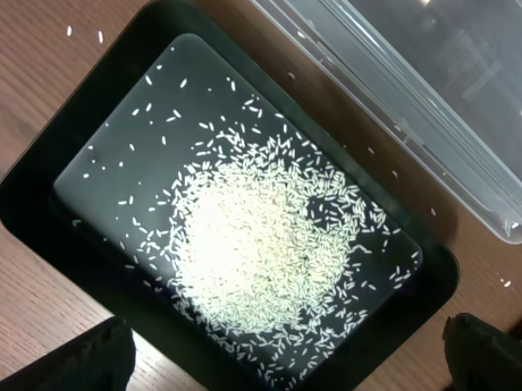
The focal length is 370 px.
How big is the sideways gap from the hand to the black tray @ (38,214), and which way?
6.9 inches to the left

Please tell me the depth of the black tray as seen from the camera.
10.2 inches

